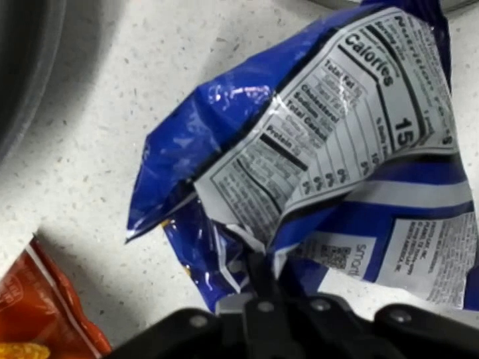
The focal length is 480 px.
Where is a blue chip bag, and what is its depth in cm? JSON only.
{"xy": [301, 173], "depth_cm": 14.6}
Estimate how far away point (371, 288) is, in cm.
31.3
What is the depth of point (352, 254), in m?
0.160
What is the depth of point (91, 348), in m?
0.226
